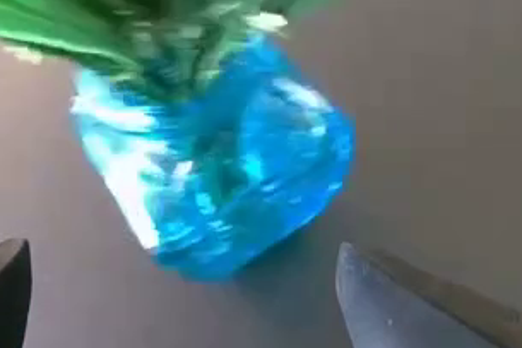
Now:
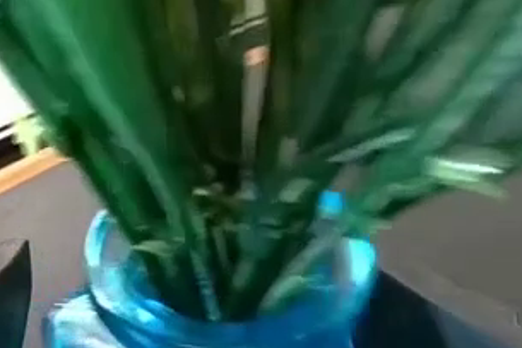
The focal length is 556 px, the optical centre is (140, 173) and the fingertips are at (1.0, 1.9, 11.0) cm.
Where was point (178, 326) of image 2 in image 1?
[162, 114]
